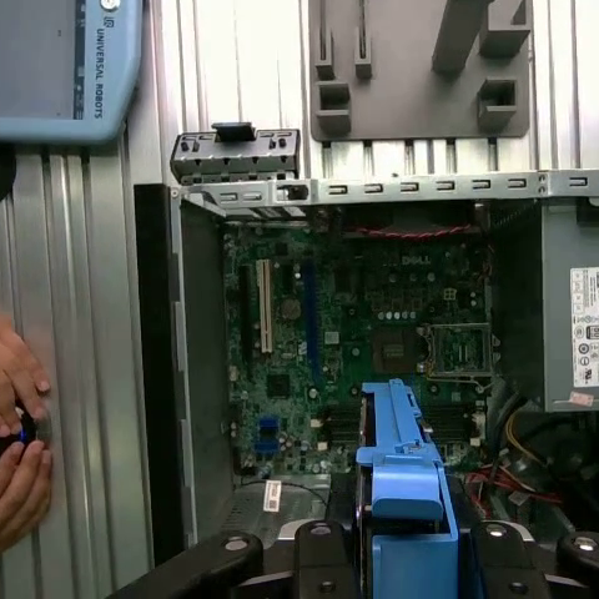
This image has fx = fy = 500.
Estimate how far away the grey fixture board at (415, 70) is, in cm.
47.2
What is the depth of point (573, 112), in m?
0.471
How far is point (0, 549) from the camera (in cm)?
47.8
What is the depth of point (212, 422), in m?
0.397
